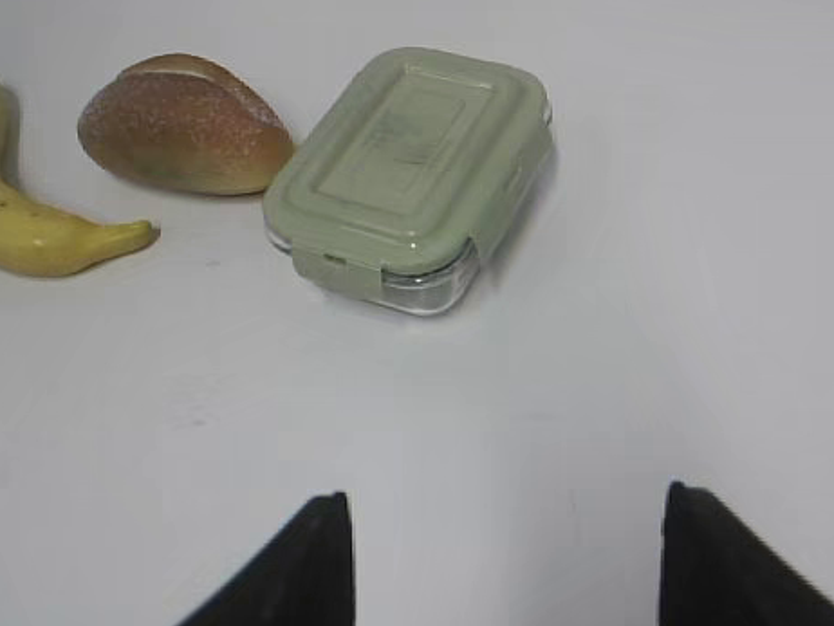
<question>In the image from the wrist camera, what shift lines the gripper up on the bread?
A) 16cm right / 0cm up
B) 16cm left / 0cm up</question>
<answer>B</answer>
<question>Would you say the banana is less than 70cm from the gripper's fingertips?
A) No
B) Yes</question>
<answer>B</answer>
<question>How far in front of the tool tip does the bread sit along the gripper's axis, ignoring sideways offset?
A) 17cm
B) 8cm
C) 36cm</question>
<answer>C</answer>
